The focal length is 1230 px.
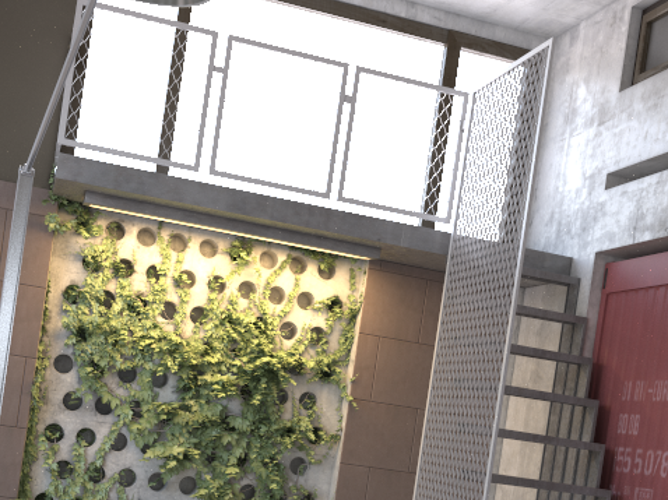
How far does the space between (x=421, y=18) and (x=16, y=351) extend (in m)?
4.02

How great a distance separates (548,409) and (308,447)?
1.83m

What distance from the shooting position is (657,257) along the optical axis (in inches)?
313

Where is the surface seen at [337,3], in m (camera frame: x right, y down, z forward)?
(0.04, -1.85, 9.84)

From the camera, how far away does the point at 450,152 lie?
9951mm

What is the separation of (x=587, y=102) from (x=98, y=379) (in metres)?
4.15

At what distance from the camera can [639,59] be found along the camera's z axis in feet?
28.8

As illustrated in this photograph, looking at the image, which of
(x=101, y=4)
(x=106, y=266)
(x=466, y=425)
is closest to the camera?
(x=466, y=425)

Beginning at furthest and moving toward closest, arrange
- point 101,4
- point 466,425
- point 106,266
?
point 106,266
point 101,4
point 466,425

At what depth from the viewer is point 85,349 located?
902 cm

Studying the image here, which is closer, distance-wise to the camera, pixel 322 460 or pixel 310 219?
pixel 310 219

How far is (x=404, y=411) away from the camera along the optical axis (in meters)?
9.42

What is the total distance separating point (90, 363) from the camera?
29.8 feet

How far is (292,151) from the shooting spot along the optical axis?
9.63 meters

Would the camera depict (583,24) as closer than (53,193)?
No

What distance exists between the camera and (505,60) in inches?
399

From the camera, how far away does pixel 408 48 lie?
9.95 meters

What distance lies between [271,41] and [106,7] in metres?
1.65

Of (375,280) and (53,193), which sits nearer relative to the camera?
(53,193)

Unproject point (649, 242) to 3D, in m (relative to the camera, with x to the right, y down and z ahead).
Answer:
(2.05, -0.05, 7.98)

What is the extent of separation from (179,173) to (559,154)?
2900mm

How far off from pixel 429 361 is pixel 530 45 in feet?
8.85

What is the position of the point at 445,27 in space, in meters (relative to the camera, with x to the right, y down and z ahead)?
(0.88, -1.72, 10.01)
